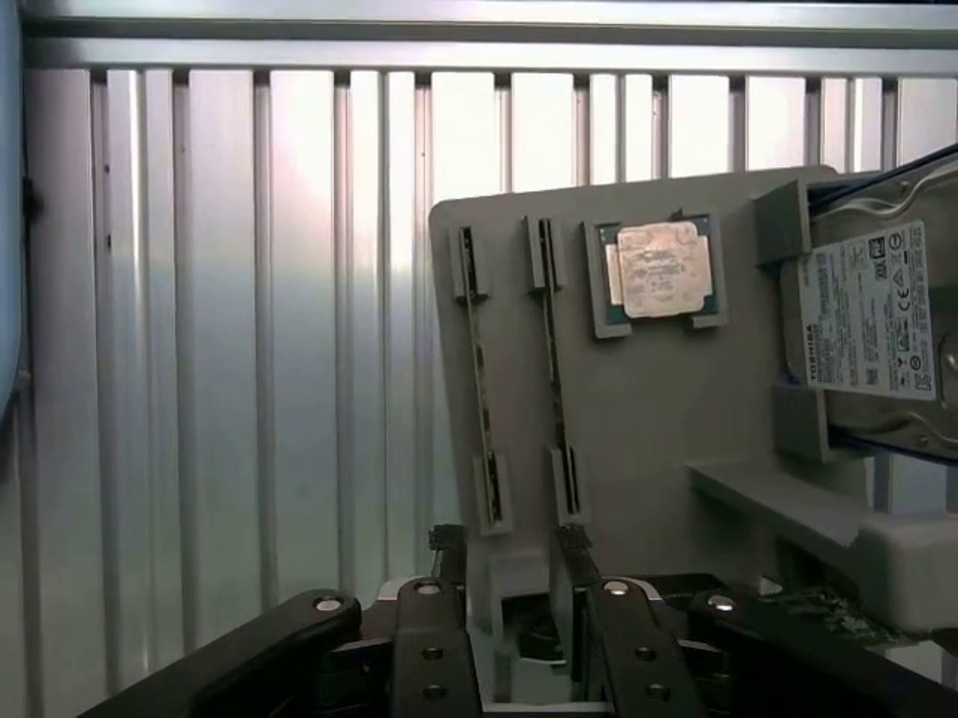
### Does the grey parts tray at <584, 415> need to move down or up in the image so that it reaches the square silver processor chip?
up

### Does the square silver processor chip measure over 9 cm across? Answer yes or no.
no

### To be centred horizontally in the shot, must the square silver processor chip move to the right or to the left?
left

